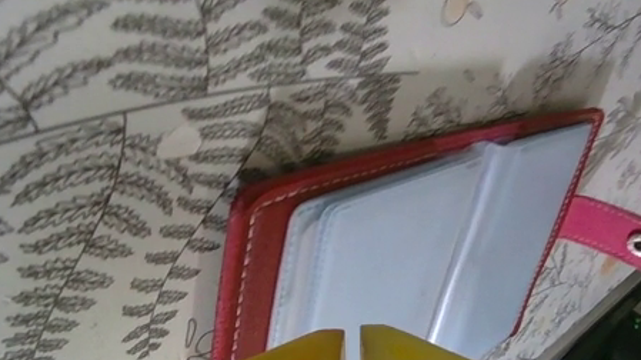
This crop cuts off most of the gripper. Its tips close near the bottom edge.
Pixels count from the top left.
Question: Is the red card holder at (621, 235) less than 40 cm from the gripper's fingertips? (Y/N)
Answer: Y.

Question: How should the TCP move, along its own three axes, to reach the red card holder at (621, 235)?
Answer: 11.2 cm right, then 5.8 cm down, then 12.0 cm forward.

